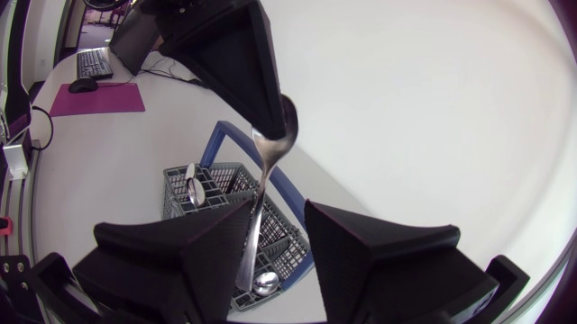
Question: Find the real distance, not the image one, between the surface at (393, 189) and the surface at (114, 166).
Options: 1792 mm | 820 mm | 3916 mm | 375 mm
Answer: 820 mm

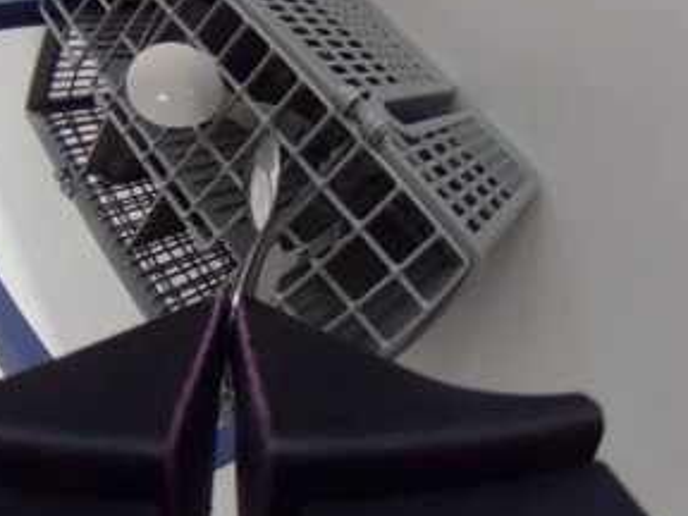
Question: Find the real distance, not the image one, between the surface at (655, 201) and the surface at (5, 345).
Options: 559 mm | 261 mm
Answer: 261 mm

